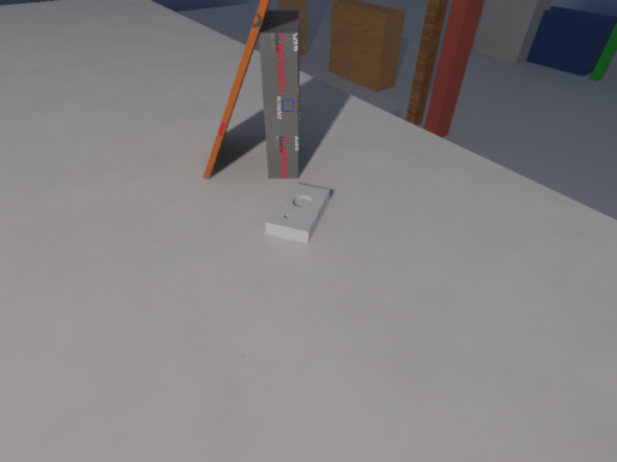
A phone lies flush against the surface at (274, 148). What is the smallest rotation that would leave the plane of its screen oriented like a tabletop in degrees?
Approximately 90°

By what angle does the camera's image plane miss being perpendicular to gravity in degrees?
Approximately 49°

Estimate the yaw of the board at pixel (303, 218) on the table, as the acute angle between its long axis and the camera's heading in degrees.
Approximately 18°

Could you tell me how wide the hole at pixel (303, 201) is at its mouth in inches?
Approximately 0.7 in

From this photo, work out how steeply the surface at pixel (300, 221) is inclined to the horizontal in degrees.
Approximately 0°

